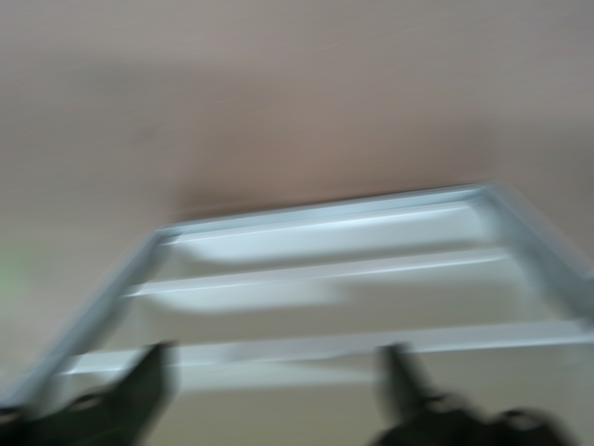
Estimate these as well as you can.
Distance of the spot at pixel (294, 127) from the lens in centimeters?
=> about 27.3 cm
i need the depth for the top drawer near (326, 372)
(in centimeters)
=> about 16.9 cm
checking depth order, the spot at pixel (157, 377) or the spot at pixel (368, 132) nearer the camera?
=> the spot at pixel (157, 377)
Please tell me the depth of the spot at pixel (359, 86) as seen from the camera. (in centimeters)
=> about 25.4 cm
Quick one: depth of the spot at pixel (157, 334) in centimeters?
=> about 26.2 cm
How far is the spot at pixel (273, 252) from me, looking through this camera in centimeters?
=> about 30.3 cm
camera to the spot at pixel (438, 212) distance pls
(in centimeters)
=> about 27.2 cm
